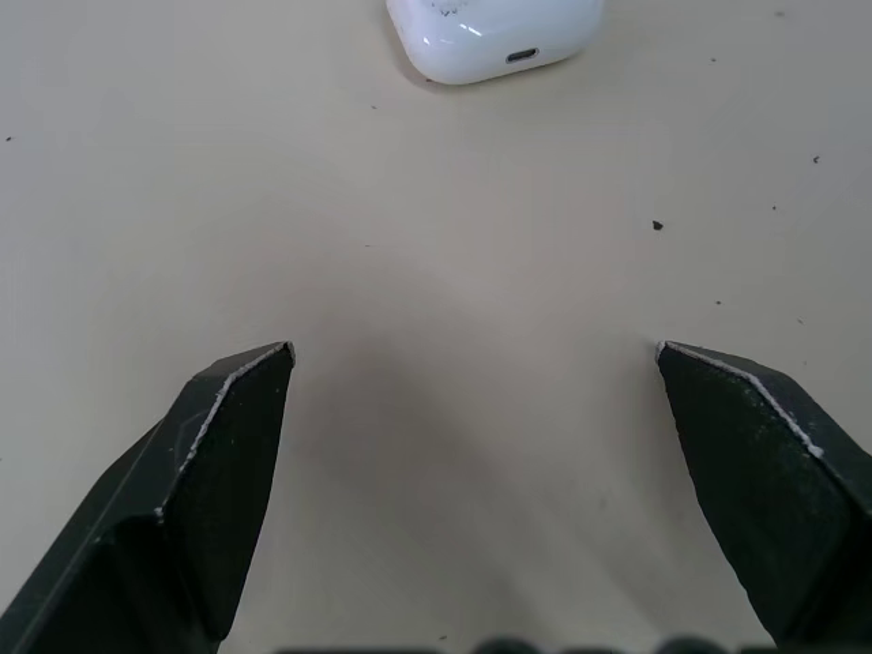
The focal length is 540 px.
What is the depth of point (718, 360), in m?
0.083
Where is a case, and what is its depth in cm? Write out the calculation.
Pixel: (493, 33)
Edges: (401, 42), (587, 42)
Apparent size = 587 - 401 = 186 px
Real size: about 4.5 cm
Distance from the camera = focal length * real size / apparent size = 540 * 4.5 / 186 = 13.1 cm
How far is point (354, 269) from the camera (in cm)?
11.3
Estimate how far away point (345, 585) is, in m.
0.086
